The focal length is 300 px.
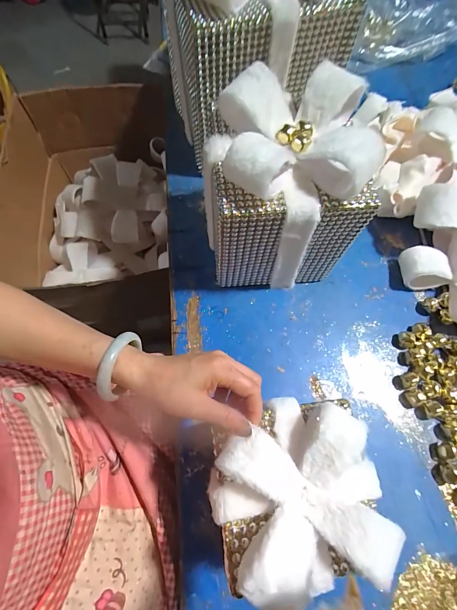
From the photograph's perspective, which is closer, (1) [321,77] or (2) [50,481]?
(2) [50,481]

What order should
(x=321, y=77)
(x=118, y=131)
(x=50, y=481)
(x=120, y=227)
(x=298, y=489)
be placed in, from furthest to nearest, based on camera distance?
1. (x=118, y=131)
2. (x=120, y=227)
3. (x=321, y=77)
4. (x=50, y=481)
5. (x=298, y=489)

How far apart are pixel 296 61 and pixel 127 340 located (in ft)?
1.786

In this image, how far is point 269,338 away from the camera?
0.518 m

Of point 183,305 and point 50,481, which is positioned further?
point 183,305

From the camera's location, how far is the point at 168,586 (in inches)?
15.31

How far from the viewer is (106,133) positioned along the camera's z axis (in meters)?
1.173

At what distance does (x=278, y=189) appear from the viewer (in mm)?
377

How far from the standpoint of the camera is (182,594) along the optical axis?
0.387 metres

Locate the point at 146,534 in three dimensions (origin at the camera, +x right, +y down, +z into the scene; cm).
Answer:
(-11.0, 30.8, 40.6)

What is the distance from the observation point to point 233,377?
0.962 feet

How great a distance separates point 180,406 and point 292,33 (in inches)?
22.69

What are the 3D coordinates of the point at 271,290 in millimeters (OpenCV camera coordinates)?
(79, -26, 554)

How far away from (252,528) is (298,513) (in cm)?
4.8

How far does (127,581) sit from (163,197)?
3.093ft

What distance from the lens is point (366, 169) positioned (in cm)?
33.9

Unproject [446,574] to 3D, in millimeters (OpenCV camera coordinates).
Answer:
(294, 365, 409)

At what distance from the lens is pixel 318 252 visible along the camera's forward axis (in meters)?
0.476

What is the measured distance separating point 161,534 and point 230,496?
0.595 feet

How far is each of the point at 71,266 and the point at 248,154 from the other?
0.940 meters

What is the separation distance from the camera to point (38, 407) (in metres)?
0.392

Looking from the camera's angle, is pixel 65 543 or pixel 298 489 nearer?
pixel 298 489

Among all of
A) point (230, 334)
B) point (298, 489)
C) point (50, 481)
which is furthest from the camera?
point (230, 334)
